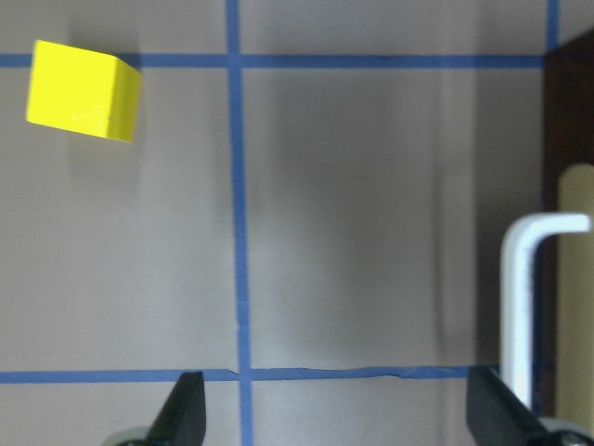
What's the depth of the block at (83, 90) in this frame? around 0.269 meters
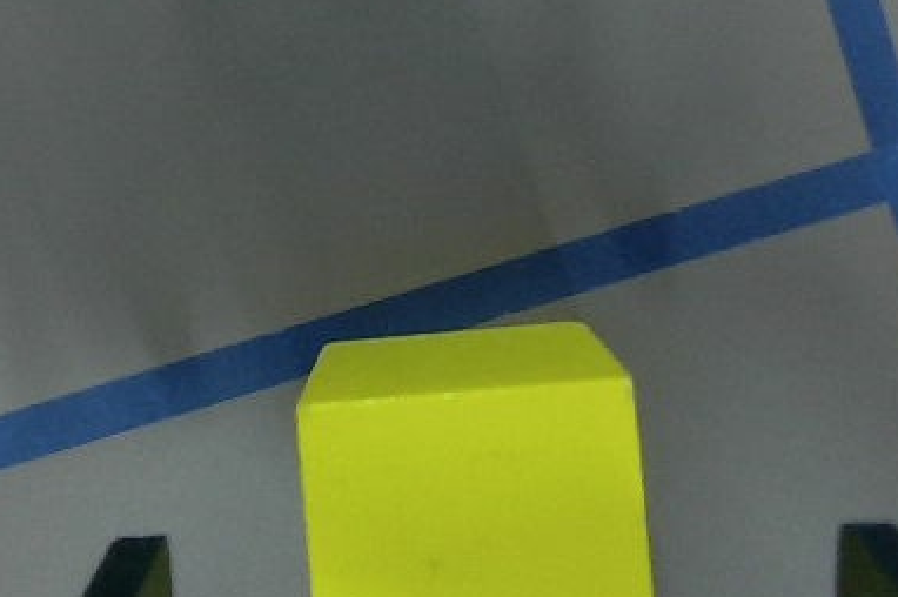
What's the depth of the block at (471, 459) in this frame? around 0.158 meters
